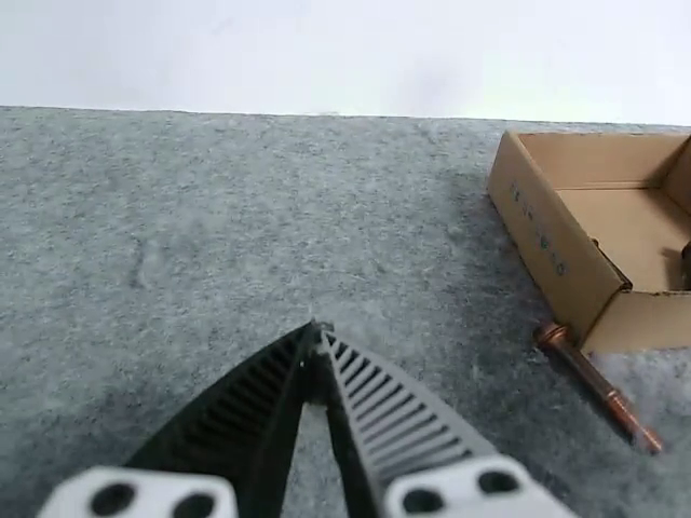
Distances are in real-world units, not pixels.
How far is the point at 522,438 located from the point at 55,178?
35.2cm

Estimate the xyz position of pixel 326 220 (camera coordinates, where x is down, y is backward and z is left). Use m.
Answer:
(-0.027, -0.339, 0.013)

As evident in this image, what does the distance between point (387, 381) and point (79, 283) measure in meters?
0.24

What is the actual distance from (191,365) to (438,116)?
13.42 inches

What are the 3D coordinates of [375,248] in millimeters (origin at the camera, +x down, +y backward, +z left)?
(-7, -319, -20)

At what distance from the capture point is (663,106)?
1.575 ft

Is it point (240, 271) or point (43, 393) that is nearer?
point (43, 393)

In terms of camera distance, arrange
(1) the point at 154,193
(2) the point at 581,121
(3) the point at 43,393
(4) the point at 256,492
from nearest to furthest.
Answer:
(4) the point at 256,492, (3) the point at 43,393, (1) the point at 154,193, (2) the point at 581,121

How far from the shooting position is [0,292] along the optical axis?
27.2 centimetres

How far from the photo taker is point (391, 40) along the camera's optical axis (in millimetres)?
418

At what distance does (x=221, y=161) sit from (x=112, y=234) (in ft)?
0.36

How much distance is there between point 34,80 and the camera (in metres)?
0.42

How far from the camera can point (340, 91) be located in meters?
0.45

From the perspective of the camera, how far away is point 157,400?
22.7 centimetres

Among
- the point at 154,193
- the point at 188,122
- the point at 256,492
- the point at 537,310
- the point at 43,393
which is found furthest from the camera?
the point at 188,122

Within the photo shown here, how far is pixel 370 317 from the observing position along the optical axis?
0.27 meters

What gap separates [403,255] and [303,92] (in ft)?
0.69

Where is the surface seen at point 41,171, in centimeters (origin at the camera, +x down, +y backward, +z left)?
(-6.6, -36.4, 22.6)

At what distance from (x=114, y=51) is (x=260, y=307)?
283 millimetres

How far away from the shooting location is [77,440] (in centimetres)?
21.1

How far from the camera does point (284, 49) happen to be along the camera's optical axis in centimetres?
41.7

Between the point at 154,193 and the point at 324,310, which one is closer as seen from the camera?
the point at 324,310

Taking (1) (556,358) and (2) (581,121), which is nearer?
(1) (556,358)
